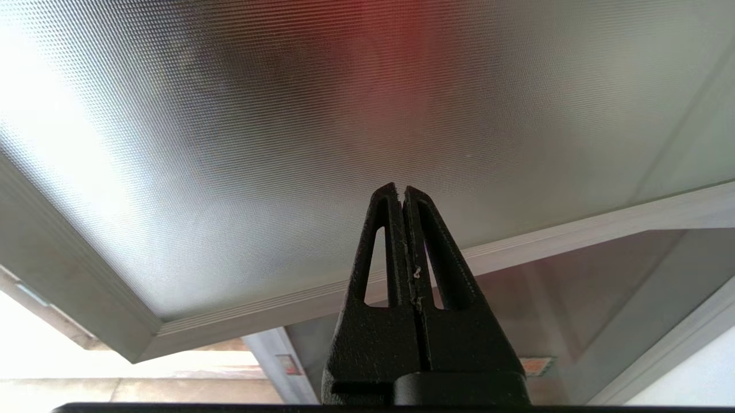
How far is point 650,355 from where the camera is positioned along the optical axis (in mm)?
576

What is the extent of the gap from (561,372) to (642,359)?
12.1 cm

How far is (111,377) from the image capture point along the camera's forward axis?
1172mm

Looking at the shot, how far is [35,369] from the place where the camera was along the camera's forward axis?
1.146 m

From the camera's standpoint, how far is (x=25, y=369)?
45.14 inches

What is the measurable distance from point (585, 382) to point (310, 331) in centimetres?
49.9

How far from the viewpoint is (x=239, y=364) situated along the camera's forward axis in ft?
3.585

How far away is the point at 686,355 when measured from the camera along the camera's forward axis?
558 millimetres

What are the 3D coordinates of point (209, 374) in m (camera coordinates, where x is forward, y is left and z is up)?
(1.139, 0.486, -0.520)

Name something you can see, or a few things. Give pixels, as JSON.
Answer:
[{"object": "door", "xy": [287, 143]}]

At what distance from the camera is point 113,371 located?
114.8 cm

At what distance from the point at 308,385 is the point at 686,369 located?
0.623 m

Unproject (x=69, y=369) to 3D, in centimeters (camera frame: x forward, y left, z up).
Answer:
(114.3, 92.1, -50.5)

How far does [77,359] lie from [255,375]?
529 millimetres

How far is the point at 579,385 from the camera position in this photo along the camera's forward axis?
0.659m
